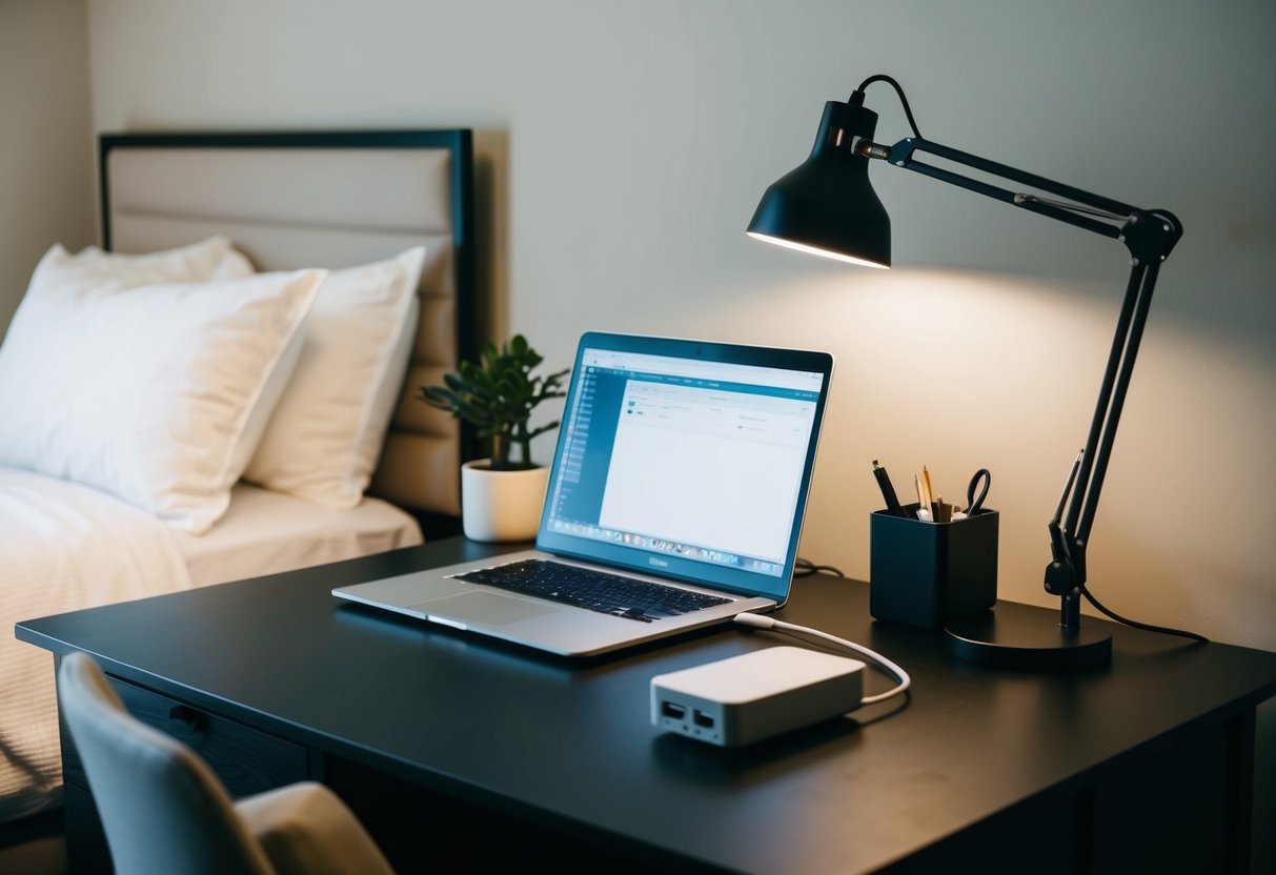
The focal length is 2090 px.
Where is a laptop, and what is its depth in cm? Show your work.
Position in the image: (646, 501)
Opposite edges: (469, 630), (830, 370)
Size in the image = √((830 − 469)² + (630 − 370)²) = 445 px
Real size ≈ 40.4 cm
Distance = focal length × real size ÷ size in the image = 2090 × 40.4 ÷ 445 = 189.7 cm
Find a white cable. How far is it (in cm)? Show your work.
Position in the image: (837, 641)
Opposite edges: (736, 613), (909, 684)
Size in the image = √((909 − 736)² + (684 − 613)²) = 187 px
Real size ≈ 15.8 cm
Distance = focal length × real size ÷ size in the image = 2090 × 15.8 ÷ 187 = 176.6 cm
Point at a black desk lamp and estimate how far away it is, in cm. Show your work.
Position in the image: (862, 239)
Opposite edges: (867, 81), (1107, 663)
Size in the image = √((1107 − 867)² + (663 − 81)²) = 630 px
Real size ≈ 52.5 cm
Distance = focal length × real size ÷ size in the image = 2090 × 52.5 ÷ 630 = 174.2 cm
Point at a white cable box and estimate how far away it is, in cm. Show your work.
Position in the image: (755, 695)
Opposite edges: (651, 711), (863, 680)
Size in the image = √((863 − 651)² + (711 − 680)²) = 214 px
Real size ≈ 15.7 cm
Distance = focal length × real size ÷ size in the image = 2090 × 15.7 ÷ 214 = 153.3 cm
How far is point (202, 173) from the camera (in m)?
2.725
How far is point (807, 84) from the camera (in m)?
2.040
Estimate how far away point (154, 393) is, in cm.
229.1
